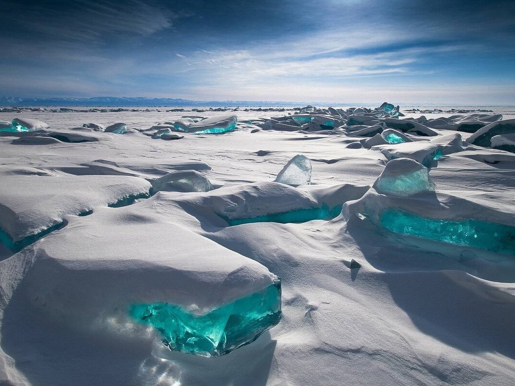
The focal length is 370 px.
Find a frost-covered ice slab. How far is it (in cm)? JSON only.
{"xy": [151, 282], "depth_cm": 162.7}
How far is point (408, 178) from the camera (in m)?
2.735
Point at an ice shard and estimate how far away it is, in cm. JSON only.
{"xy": [460, 231], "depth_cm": 243.8}
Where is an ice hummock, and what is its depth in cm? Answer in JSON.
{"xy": [45, 201], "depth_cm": 236.7}
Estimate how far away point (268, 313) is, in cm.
168.1
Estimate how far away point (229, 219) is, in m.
2.622
